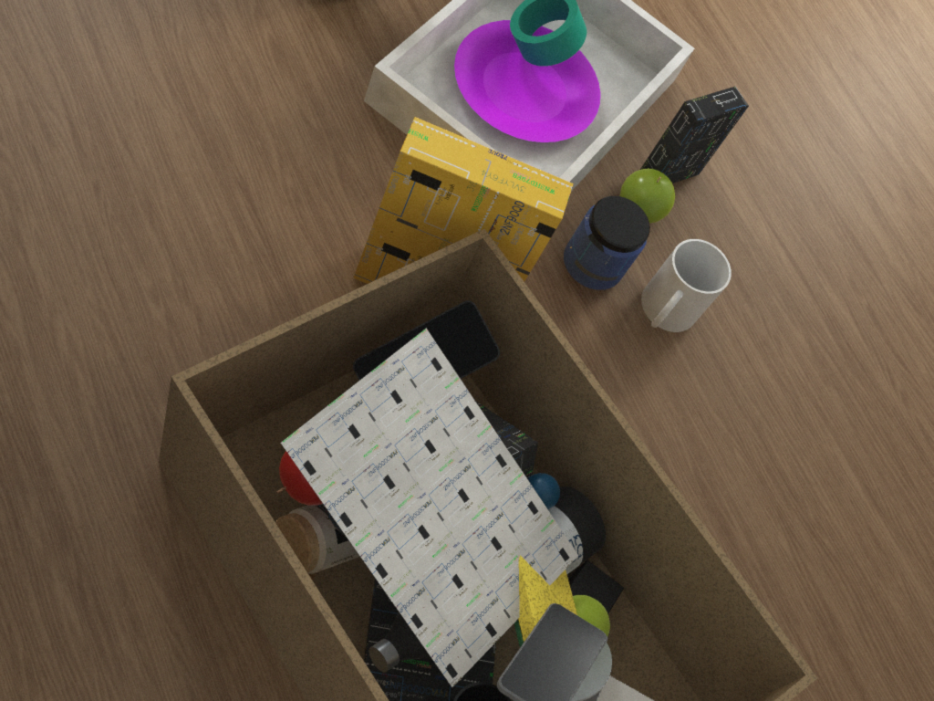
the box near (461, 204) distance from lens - 1.44 m
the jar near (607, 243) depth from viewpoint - 1.63 m
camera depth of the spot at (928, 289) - 1.88 m
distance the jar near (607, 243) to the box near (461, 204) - 0.27 m
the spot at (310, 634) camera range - 1.24 m
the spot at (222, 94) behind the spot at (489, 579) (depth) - 0.40 m
